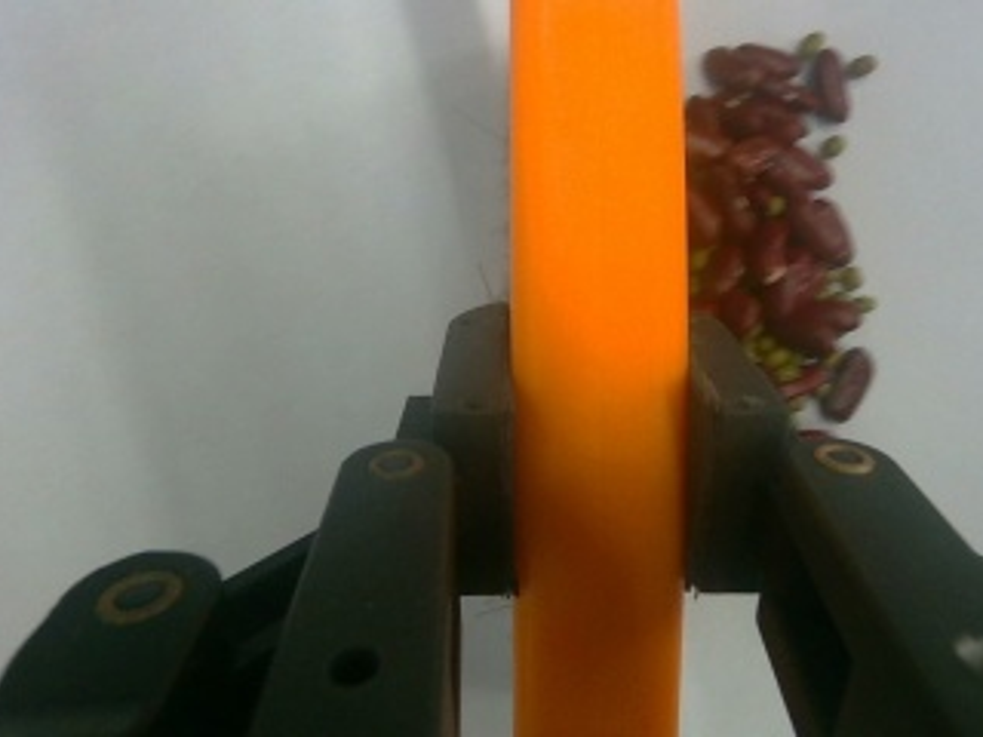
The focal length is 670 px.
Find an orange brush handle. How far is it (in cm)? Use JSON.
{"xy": [597, 176], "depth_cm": 7.6}
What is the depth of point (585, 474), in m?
0.08
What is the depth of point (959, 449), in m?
0.16
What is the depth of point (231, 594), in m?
0.06
